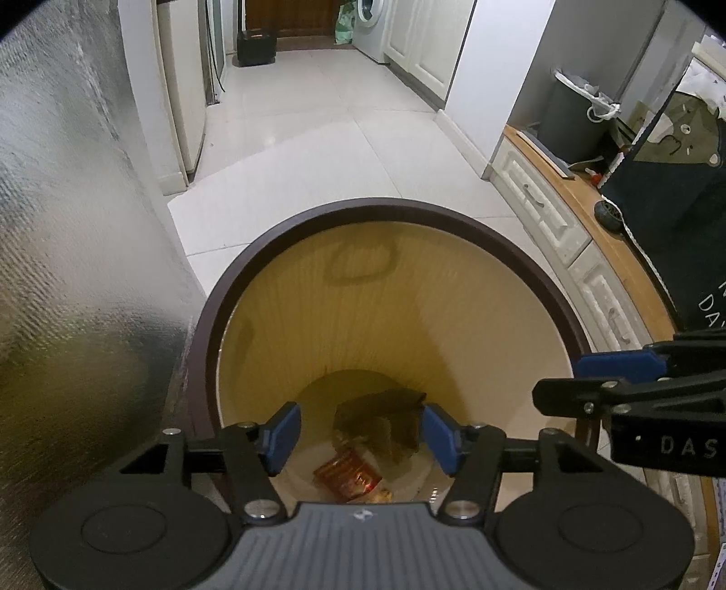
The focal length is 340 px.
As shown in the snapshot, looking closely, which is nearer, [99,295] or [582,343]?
[99,295]

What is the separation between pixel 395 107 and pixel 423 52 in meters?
0.394

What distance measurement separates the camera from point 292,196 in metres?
0.973

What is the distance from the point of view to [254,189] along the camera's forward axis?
38.28 inches

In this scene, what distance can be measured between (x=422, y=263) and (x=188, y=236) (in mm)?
822

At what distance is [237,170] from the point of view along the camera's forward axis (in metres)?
1.015

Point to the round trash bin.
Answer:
(363,211)

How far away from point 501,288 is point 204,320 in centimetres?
21.4

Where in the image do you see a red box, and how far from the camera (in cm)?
(347,474), 36.7 cm

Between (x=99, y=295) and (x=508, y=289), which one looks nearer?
(x=99, y=295)

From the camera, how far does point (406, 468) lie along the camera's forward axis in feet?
1.308

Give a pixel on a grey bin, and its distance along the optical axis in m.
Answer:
[572, 127], 0.766 m

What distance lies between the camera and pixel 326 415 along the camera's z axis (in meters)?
0.416

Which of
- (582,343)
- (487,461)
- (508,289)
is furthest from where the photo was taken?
(508,289)

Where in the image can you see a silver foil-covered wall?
[68,272]

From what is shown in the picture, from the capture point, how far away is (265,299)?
0.226m

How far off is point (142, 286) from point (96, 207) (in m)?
0.090

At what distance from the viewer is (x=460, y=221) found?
0.236 metres

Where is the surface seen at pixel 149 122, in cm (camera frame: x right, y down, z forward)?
(-60.8, -59.5, 68.8)

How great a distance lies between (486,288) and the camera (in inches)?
10.41

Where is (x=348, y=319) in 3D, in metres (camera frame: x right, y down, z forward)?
(-0.014, -0.011, 0.335)
